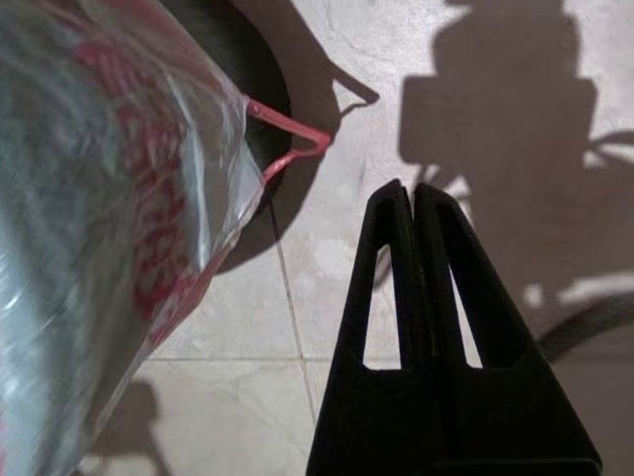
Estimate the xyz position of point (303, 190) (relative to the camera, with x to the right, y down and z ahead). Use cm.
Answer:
(-0.9, -3.6, 41.4)

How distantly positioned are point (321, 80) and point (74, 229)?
25.5 cm

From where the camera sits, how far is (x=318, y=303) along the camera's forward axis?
0.442 meters

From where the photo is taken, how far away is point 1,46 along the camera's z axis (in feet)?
0.487

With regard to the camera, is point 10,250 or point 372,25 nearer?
point 10,250

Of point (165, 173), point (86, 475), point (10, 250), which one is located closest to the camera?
point (10, 250)

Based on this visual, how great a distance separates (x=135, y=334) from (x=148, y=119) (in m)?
0.073

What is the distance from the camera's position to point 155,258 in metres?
0.195

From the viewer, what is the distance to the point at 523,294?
38.9 cm

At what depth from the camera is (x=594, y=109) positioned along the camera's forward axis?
0.330m

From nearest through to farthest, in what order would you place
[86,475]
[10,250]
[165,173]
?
1. [10,250]
2. [165,173]
3. [86,475]

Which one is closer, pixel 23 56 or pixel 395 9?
pixel 23 56

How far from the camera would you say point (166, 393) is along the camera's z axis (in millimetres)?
518

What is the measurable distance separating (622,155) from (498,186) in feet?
0.269

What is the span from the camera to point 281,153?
15.49 inches

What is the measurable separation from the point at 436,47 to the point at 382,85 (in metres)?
0.044

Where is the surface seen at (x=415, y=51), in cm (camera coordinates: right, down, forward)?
(6.5, -12.3, 35.1)

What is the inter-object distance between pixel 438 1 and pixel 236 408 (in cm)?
37.4

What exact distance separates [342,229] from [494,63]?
0.162m

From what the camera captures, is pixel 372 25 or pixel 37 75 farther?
pixel 372 25

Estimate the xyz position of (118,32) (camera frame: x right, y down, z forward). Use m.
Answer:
(-0.066, -0.068, 0.186)

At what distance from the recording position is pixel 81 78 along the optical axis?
0.162 metres

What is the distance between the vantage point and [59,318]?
158 mm
